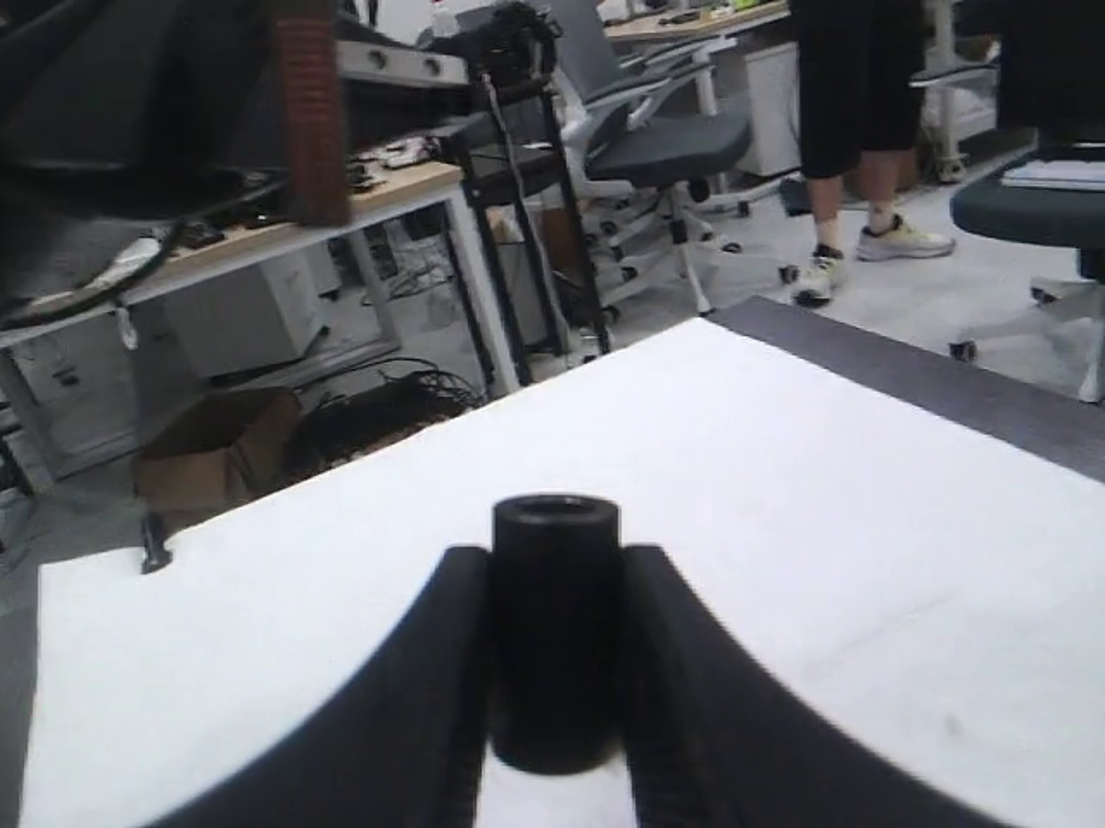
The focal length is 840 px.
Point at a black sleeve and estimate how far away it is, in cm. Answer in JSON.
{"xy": [556, 639], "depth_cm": 10.5}
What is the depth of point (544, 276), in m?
2.43
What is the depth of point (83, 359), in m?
3.44
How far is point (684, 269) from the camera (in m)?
2.66
